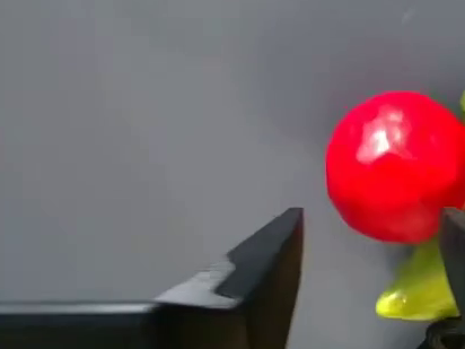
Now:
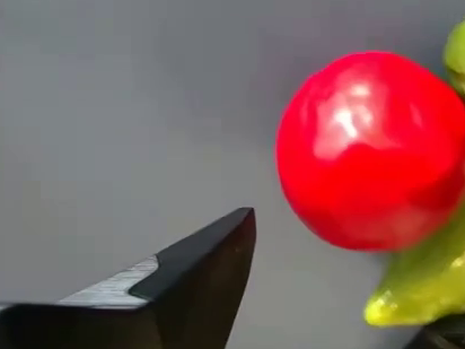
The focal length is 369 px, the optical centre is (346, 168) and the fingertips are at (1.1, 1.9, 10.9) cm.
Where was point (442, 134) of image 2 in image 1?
[451, 156]
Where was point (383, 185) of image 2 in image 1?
[405, 184]
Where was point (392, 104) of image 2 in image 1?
[416, 129]
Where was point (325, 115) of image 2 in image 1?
[369, 131]
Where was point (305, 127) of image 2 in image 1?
[352, 138]
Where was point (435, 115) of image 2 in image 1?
[447, 141]
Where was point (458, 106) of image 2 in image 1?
out of view
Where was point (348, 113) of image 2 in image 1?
[384, 131]
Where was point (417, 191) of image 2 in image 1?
[427, 195]
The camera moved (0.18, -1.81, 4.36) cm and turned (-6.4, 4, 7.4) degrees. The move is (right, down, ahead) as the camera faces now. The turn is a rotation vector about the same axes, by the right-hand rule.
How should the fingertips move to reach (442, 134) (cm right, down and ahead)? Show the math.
In image 1: (451, 156)
Lens distortion: small
With the camera's turn undone = (451, 156) rotated by (6.4, -4, -7.4) degrees = (420, 103)
Shift in y = 103 − 134 = -31 px
Pixels from centre = 103 − 168 = -65 px
Depth = (focal length × move down − pixels from centre × move ahead) ÷ shift = (369 × (-1.81) − (-65) × 4.36) ÷ (-31) = (-667.89 − (-283.4)) ÷ (-31) = -384.49 ÷ (-31) = 12.4 cm
Right of the camera = (x − centre x) × depth ÷ focal length = (442 − 346) × 12.4 ÷ 369 = 3.2 cm
Down from the camera = (y − centre y) × depth ÷ focal length = (134 − 168) × 12.4 ÷ 369 = -1.1 cm
From the fingertips = (right, down, depth) − fingertips = (3.2, -1.1, 12.4) − (1.1, 1.9, 10.9) = (2.1, -3.0, 1.5) cm
Between the fingers? no
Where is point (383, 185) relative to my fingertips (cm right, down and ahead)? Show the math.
In image 1: (405, 184)
Lens distortion: small
With the camera's turn undone = (405, 184) rotated by (6.4, -4, -7.4) degrees = (378, 137)
Shift in y = 137 − 185 = -48 px
Pixels from centre = 137 − 168 = -31 px
Depth = (focal length × move down − pixels from centre × move ahead) ÷ shift = (369 × (-1.81) − (-31) × 4.36) ÷ (-48) = (-667.89 − (-135.16)) ÷ (-48) = -532.73 ÷ (-48) = 11.1 cm
Right of the camera = (x − centre x) × depth ÷ focal length = (383 − 346) × 11.1 ÷ 369 = 1.1 cm
Down from the camera = (y − centre y) × depth ÷ focal length = (185 − 168) × 11.1 ÷ 369 = 0.5 cm
From the fingertips = (right, down, depth) − fingertips = (1.1, 0.5, 11.1) − (1.1, 1.9, 10.9) = (0.0, -1.4, 0.2) cm
Between the fingers? maybe
